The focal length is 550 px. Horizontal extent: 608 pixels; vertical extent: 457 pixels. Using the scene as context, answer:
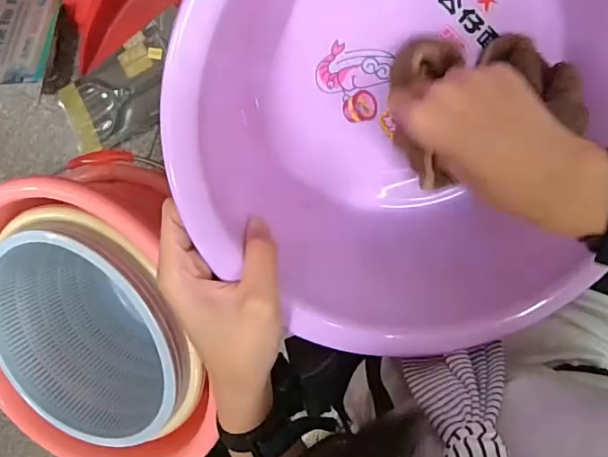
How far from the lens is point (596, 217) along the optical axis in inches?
10.01

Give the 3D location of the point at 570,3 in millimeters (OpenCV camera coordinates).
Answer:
(194, -154, 339)

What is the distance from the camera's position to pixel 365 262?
37.9 centimetres

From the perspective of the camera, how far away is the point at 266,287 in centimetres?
29.3

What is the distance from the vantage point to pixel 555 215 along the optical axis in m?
0.266

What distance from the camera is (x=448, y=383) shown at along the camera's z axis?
0.329 m

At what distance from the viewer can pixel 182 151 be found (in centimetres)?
26.0

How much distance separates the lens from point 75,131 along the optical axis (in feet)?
2.817

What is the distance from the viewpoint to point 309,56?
0.357 meters

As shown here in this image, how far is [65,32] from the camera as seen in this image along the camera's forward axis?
0.866 metres
